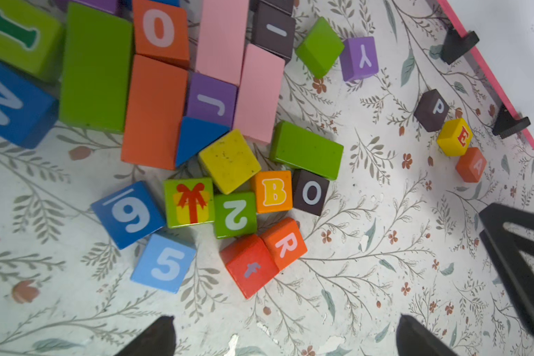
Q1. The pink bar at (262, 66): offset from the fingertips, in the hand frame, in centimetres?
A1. 2.1 cm left, 9.0 cm up and 13.0 cm forward in the hand's frame.

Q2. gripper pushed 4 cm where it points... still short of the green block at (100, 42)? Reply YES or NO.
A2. YES

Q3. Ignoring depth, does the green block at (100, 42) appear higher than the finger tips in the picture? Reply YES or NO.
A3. YES.

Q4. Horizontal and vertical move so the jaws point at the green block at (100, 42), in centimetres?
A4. Just 10.5 cm left and 10.1 cm up.

